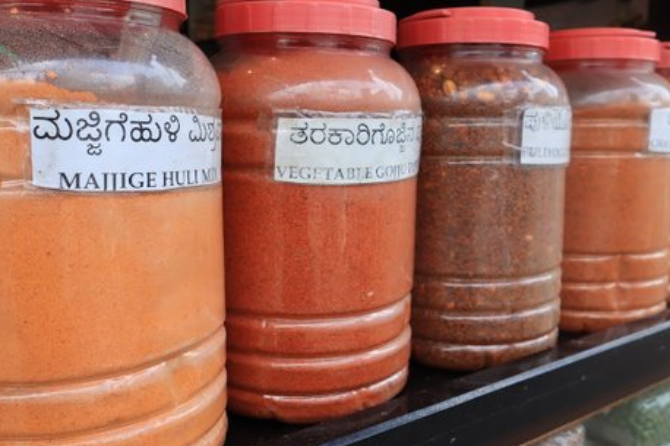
Range to the white label @ (123, 149)?
a: 101.8 cm
b: 21.2 cm
c: 223.0 cm
d: 46.5 cm
-> d: 46.5 cm
Range to the jar neck @ (54, 8)?
a: 30.7 cm
b: 46.2 cm
c: 20.4 cm
d: 13.6 cm
-> b: 46.2 cm
Range to the plastic jar @ (316, 202)?
a: 31.0 cm
b: 54.8 cm
c: 97.1 cm
-> b: 54.8 cm
Range to the plastic packet @ (644, 420)?
a: 49.9 cm
b: 17.5 cm
c: 84.1 cm
d: 29.6 cm
-> c: 84.1 cm
Range to the red plastic lid @ (303, 13)?
a: 53.9 cm
b: 27.7 cm
-> a: 53.9 cm
